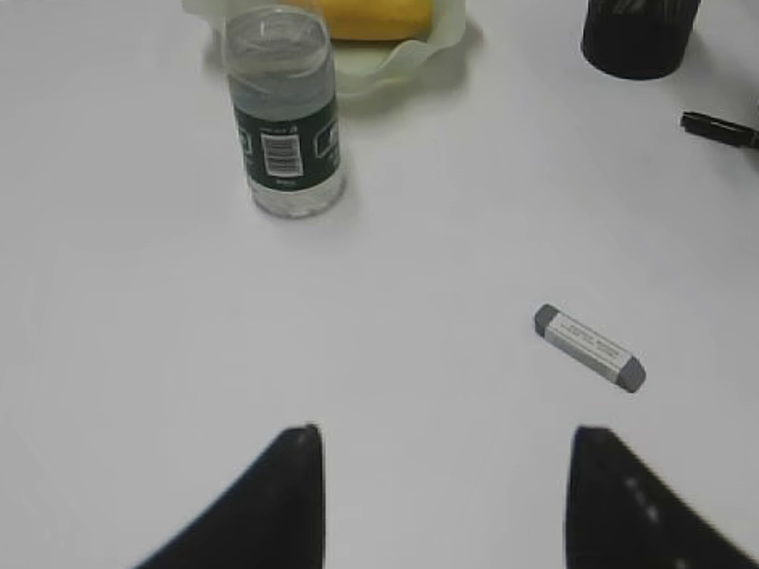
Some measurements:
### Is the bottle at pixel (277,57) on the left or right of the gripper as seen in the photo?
left

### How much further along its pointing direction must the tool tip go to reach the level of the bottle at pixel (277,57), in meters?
0.325 meters

